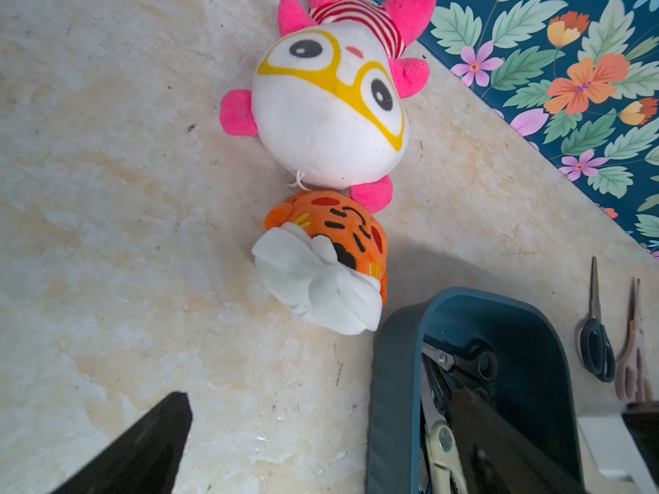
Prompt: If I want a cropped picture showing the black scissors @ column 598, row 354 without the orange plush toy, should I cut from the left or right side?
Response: Left.

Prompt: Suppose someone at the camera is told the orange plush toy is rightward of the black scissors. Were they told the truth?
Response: No.

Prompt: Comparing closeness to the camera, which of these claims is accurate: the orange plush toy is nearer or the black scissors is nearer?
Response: The orange plush toy is nearer.

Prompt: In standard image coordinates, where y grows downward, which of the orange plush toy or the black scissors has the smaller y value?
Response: The orange plush toy.

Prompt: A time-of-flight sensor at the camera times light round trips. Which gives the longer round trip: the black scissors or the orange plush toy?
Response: The black scissors.

